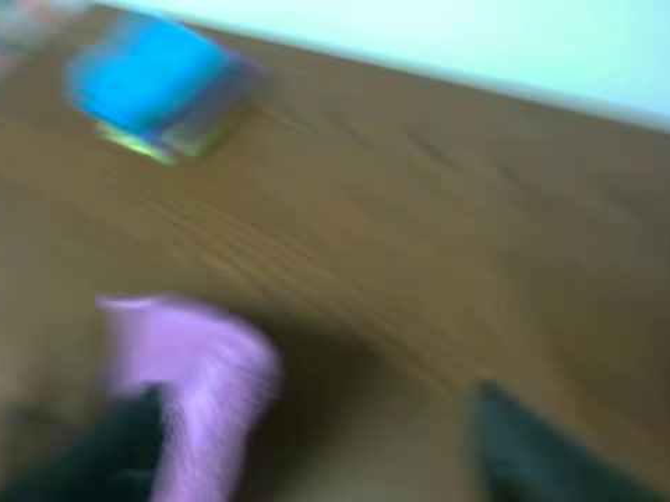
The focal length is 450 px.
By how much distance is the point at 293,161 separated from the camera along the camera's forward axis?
50.2cm

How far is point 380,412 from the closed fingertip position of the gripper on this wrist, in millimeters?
288

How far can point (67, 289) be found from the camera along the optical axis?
1.516 feet

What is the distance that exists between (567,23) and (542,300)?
0.276 m

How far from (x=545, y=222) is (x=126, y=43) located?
1.587 feet

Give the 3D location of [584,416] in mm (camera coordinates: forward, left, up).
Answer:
(344, -185, -123)

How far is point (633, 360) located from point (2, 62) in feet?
2.975

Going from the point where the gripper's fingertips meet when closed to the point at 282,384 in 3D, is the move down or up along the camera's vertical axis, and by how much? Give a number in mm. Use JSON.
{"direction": "down", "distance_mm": 79}

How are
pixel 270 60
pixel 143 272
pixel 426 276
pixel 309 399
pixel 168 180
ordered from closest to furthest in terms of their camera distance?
pixel 309 399, pixel 426 276, pixel 143 272, pixel 168 180, pixel 270 60

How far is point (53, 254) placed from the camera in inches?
19.12

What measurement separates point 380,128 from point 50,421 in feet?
1.436

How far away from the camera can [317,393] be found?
0.377m

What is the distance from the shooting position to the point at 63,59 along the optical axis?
0.662 m

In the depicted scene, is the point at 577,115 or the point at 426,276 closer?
the point at 426,276

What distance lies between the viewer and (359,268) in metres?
0.428

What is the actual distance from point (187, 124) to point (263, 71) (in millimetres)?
130

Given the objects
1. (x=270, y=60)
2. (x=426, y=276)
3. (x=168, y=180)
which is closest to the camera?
(x=426, y=276)

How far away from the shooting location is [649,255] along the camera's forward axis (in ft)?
1.302

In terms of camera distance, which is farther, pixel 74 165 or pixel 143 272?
pixel 74 165

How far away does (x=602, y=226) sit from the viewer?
41.6 centimetres

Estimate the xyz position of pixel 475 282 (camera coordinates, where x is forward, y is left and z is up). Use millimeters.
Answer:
(406, -123, -28)

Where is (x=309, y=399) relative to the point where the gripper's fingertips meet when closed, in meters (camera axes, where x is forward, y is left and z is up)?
(0.281, 0.017, -0.089)

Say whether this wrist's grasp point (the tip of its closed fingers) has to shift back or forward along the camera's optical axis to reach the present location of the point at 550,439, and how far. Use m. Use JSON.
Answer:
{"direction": "back", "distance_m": 0.027}

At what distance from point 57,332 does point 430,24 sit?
52.0cm

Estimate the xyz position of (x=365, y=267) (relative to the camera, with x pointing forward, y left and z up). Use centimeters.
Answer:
(42.7, -2.7, -1.5)

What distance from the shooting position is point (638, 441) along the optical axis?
332 millimetres
